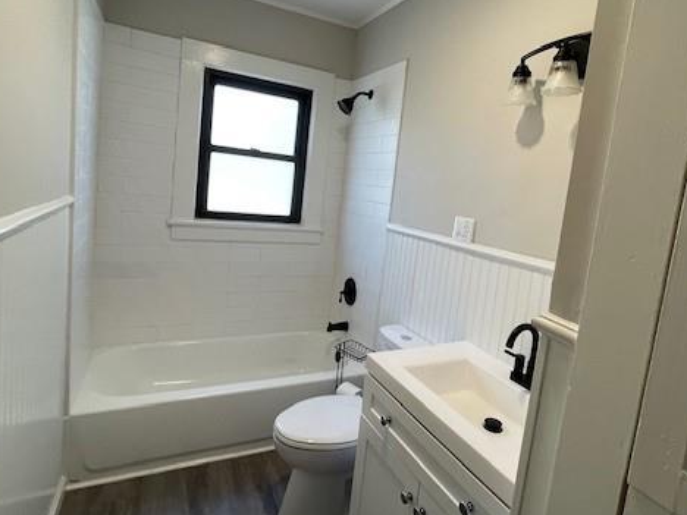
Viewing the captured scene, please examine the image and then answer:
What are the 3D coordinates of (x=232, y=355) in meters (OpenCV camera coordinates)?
(-0.75, 0.67, 3.00)

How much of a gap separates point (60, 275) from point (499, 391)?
5.65 ft

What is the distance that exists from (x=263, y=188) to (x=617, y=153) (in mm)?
2668

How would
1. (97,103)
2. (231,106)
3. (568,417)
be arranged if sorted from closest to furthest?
1. (568,417)
2. (97,103)
3. (231,106)

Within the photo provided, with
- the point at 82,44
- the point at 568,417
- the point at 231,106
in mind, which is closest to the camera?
the point at 568,417

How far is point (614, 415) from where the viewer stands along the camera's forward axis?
540 millimetres

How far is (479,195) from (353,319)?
4.77ft

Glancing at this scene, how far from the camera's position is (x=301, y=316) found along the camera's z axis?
3.17 metres

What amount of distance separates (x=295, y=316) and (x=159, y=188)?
1287 mm

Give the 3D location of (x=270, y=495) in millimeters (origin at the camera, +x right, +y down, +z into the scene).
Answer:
(-324, 1099, 2041)

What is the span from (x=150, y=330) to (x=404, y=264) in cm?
170

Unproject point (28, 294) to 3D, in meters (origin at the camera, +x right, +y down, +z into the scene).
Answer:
(-0.89, 0.10, 1.27)

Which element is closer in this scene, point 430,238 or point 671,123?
point 671,123

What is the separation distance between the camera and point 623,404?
53 centimetres

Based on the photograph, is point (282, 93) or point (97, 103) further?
point (282, 93)

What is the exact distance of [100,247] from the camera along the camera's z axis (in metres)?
2.58

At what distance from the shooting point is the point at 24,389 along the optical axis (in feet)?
4.28

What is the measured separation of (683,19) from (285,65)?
263 centimetres

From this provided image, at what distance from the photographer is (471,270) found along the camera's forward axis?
1.80 metres

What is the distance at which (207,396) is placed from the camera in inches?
86.2

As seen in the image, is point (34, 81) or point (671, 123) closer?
point (671, 123)

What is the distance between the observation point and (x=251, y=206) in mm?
2983

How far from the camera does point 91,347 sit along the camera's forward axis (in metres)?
2.65
